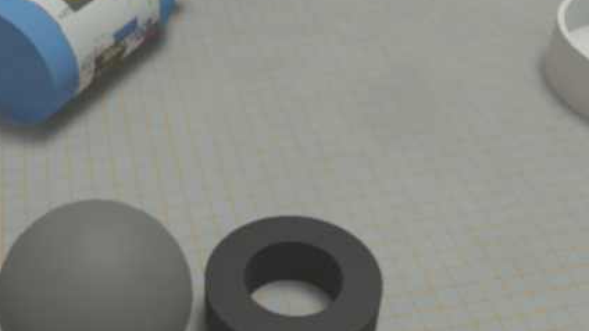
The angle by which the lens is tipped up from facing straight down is 50°.
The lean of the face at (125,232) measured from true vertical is 67°.
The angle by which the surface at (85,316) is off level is 50°.
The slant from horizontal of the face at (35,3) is 17°.
